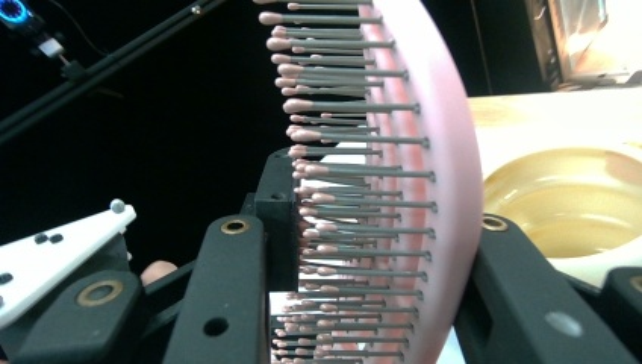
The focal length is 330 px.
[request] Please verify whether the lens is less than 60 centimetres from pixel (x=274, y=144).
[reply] No.
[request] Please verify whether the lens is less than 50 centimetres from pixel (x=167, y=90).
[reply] No.
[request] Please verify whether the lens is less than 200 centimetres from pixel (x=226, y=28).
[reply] Yes.
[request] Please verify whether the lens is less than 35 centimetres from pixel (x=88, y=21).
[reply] No.
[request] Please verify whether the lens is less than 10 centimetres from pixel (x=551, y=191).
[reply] No.
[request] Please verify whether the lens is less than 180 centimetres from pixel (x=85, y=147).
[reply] Yes.
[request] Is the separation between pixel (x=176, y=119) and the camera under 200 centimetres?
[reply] Yes.
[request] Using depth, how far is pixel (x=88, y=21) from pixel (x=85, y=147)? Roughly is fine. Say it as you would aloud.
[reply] Thirty-five centimetres.
